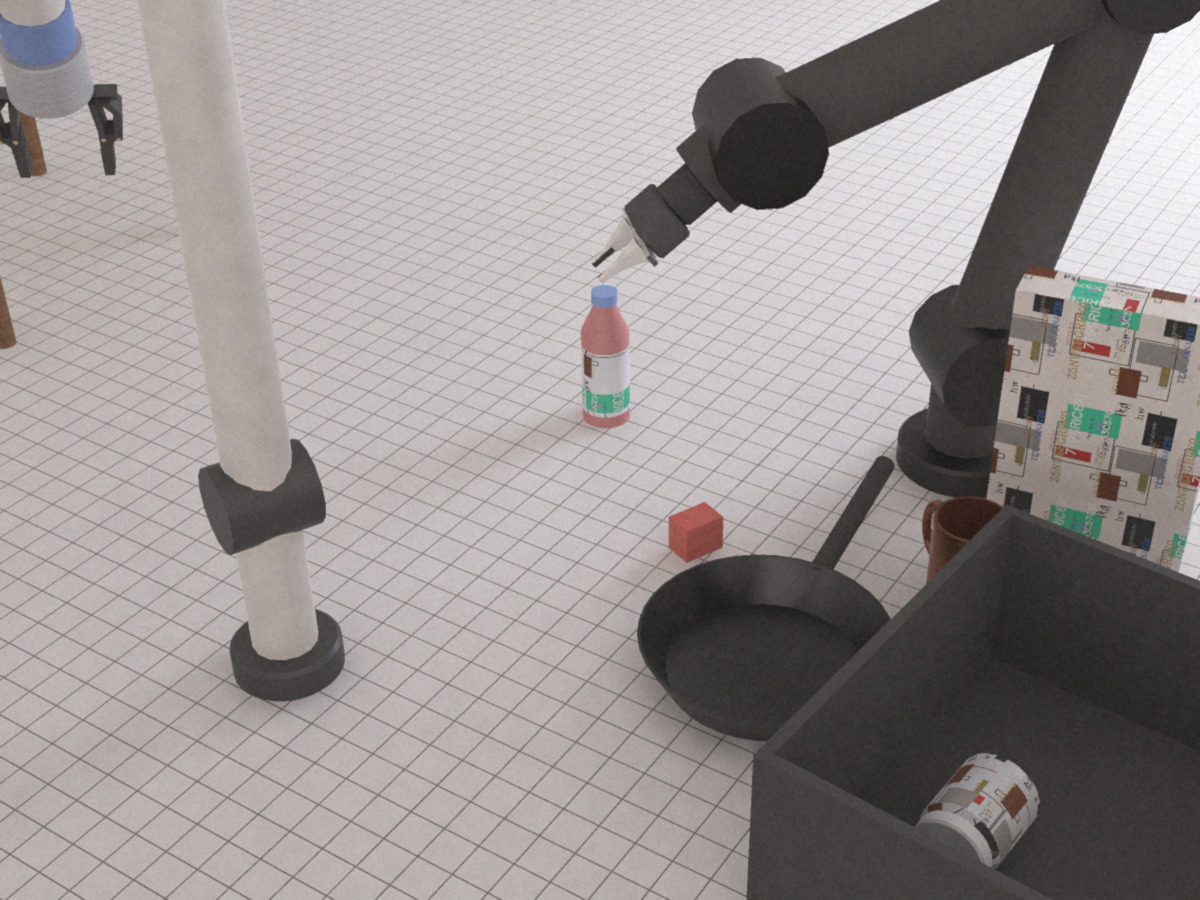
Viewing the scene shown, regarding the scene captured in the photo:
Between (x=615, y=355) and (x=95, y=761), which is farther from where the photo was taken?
(x=615, y=355)

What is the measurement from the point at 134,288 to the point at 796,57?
1.271m

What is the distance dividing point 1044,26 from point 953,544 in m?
0.487

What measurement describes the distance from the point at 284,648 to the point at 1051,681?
2.328 feet

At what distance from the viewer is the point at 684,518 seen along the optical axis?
1675 mm

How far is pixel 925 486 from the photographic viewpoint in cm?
177.4

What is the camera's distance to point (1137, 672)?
1.444 metres

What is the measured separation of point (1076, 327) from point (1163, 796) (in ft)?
1.455

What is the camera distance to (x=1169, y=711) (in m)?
1.441

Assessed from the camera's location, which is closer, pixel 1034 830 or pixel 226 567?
pixel 1034 830

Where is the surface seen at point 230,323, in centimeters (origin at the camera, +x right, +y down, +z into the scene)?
(-29.7, -10.2, 131.5)

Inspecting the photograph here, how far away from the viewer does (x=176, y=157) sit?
4.066 ft

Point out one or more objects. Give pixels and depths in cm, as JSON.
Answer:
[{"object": "bottle", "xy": [605, 361], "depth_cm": 184.3}, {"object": "pan", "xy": [761, 628], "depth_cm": 158.6}]

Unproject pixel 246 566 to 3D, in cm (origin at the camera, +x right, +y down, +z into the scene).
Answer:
(-31.6, 10.4, 146.0)

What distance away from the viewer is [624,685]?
1528mm

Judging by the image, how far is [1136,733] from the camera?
1459 mm

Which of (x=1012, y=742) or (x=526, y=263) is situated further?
(x=526, y=263)

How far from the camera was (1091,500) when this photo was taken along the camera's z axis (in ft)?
5.403
